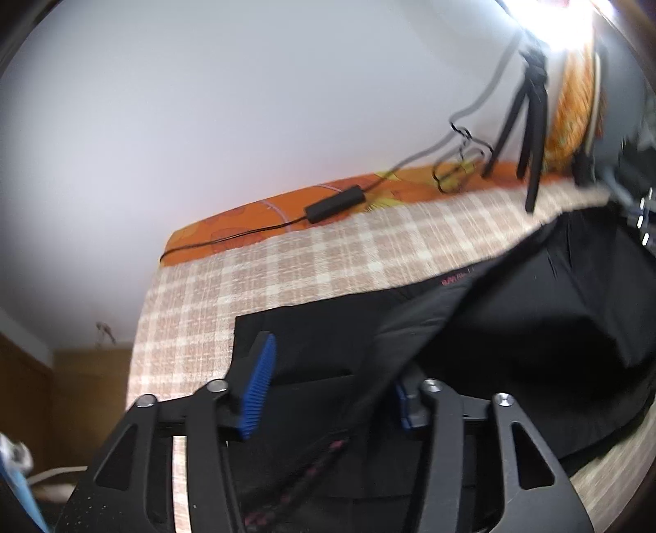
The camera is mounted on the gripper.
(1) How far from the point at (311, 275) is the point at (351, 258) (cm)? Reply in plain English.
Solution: Estimated: 3.9 centimeters.
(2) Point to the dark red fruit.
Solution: There isn't a dark red fruit in this view.
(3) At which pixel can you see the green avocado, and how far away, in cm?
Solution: I don't see the green avocado anywhere in the frame.
